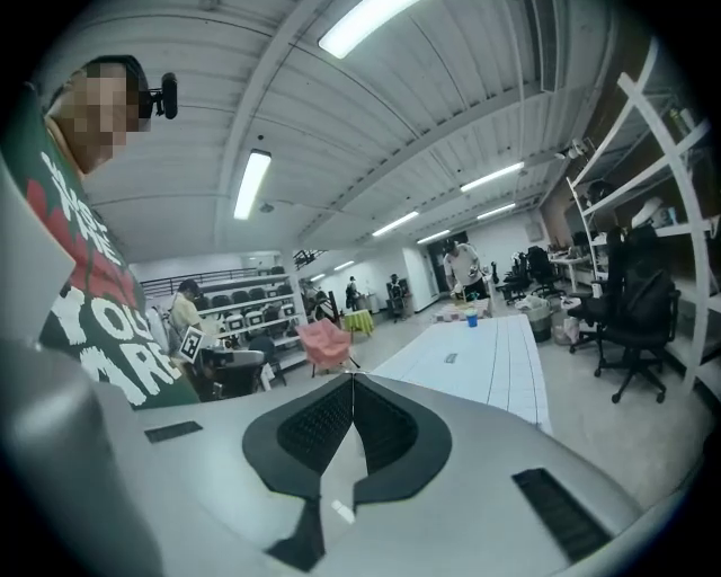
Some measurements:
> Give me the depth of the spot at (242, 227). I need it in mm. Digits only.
2872
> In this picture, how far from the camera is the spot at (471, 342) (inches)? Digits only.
27.0
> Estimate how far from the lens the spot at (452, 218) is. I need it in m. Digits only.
5.090
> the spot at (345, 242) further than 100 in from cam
yes
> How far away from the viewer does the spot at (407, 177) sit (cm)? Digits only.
267.8
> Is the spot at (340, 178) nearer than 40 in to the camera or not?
no
